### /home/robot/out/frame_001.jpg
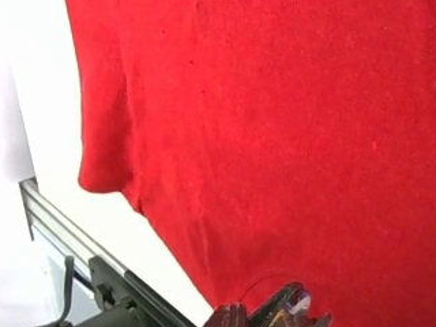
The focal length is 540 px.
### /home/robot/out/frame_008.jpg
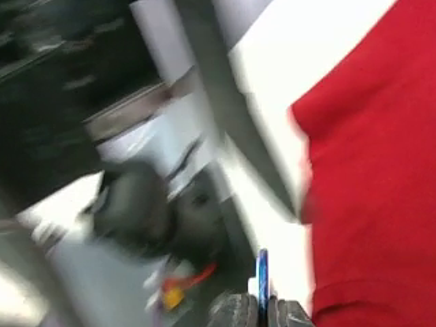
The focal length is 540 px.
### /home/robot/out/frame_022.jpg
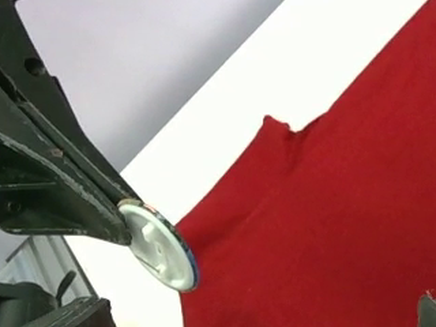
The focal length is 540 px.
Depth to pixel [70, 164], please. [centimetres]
21.8

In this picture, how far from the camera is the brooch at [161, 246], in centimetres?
20.2

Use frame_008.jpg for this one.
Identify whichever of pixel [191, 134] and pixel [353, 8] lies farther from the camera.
pixel [191, 134]

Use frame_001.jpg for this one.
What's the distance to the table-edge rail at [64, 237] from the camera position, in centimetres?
65.6

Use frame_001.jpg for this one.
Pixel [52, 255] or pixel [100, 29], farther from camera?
pixel [52, 255]

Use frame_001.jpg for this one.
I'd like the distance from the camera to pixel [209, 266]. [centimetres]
38.7

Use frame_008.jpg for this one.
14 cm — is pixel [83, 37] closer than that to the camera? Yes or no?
no

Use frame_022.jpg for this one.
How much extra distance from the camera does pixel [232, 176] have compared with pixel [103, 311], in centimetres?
48.5

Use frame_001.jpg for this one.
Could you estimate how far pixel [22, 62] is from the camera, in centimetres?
58.4

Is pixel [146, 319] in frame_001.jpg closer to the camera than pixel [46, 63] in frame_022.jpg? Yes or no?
yes

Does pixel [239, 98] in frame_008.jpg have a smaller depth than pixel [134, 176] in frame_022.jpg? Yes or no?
yes

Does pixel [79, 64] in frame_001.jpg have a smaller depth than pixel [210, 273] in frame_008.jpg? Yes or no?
yes

